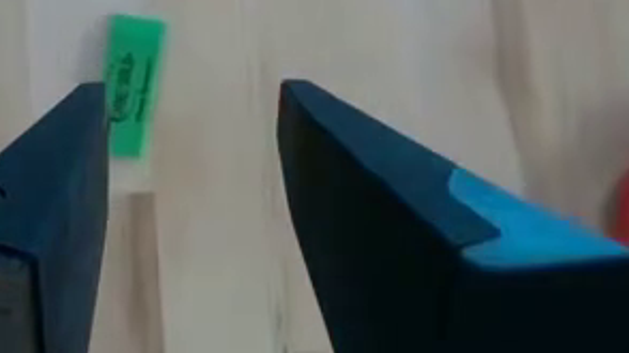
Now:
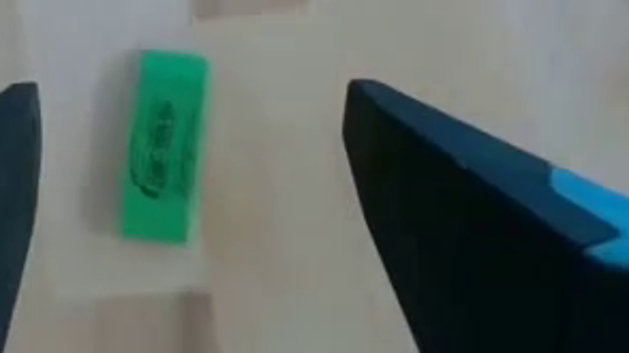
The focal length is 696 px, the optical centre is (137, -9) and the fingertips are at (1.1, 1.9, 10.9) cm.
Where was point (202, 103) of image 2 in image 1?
[157, 55]
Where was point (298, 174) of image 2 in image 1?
[225, 112]
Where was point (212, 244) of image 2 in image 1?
[158, 159]
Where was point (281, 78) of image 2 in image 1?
[219, 41]
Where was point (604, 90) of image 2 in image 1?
[456, 67]
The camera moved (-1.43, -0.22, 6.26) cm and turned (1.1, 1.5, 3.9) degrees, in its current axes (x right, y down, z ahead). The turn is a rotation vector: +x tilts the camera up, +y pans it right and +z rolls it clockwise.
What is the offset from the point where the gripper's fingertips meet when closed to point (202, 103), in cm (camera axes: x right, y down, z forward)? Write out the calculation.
Match in image 1: (157, 55)
Lens distortion: small
With the camera's turn undone = (157, 55) rotated by (-1.1, -1.5, -3.9) degrees = (144, 68)
Shift in x = 144 - 202 = -58 px
Pixels from centre = 144 - 137 = 7 px
Depth = (focal length × move right - pixels from centre × move ahead) / shift = (696 × (-1.43) - 7 × 6.26) / (-58) = (-995.28 - 43.82) / (-58) = -1039.1 / (-58) = 17.9 cm
Right of the camera = (x - centre x) × depth / focal length = (202 - 137) × 17.9 / 696 = 1.7 cm
Down from the camera = (y - centre y) × depth / focal length = (103 - (-9)) × 17.9 / 696 = 2.9 cm
From the fingertips = (right, down, depth) - fingertips = (1.7, 2.9, 17.9) - (1.1, 1.9, 10.9) = (0.6, 1.0, 7.0) cm
If I closed now, would that point be between the fingertips? no
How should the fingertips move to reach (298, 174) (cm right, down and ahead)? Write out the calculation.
Match in image 1: (225, 112)
Lens distortion: small
With the camera's turn undone = (225, 112) rotated by (-1.1, -1.5, -3.9) degrees = (215, 120)
Shift in x = 215 - 298 = -83 px
Pixels from centre = 215 - 137 = 78 px
Depth = (focal length × move right - pixels from centre × move ahead) / shift = (696 × (-1.43) - 78 × 6.26) / (-83) = (-995.28 - 488.28) / (-83) = -1483.56 / (-83) = 17.9 cm
Right of the camera = (x - centre x) × depth / focal length = (298 - 137) × 17.9 / 696 = 4.1 cm
Down from the camera = (y - centre y) × depth / focal length = (174 - (-9)) × 17.9 / 696 = 4.7 cm
From the fingertips = (right, down, depth) - fingertips = (4.1, 4.7, 17.9) - (1.1, 1.9, 10.9) = (3.0, 2.8, 7.0) cm
If I closed now, would that point be between the fingertips? no
